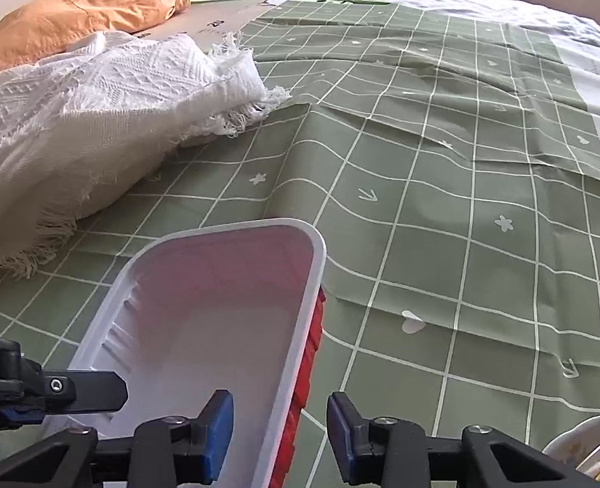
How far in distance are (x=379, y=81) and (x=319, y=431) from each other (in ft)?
1.331

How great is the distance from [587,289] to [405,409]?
0.159 metres

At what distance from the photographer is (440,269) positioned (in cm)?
25.9

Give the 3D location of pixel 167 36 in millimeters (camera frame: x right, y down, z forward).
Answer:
(-253, -418, 751)

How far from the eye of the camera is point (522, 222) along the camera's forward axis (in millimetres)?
285

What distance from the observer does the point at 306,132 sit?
1.112 feet

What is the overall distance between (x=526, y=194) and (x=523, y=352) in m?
0.148

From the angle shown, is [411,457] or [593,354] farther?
[593,354]

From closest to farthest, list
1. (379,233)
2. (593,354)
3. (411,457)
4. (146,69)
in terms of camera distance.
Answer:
(411,457)
(593,354)
(379,233)
(146,69)

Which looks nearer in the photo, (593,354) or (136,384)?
(136,384)

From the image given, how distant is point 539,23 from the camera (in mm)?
748

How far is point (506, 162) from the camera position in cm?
34.3

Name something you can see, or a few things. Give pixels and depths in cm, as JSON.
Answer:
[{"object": "orange pillow", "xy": [83, 20], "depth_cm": 70.4}, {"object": "white fringed blanket", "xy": [54, 141], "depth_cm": 27.9}]

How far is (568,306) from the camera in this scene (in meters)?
0.235

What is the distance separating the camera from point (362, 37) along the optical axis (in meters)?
0.610

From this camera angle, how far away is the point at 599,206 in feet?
0.979

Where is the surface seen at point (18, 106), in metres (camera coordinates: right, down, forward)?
(-0.328, -0.175, 0.412)

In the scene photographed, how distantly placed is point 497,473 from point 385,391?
143 mm
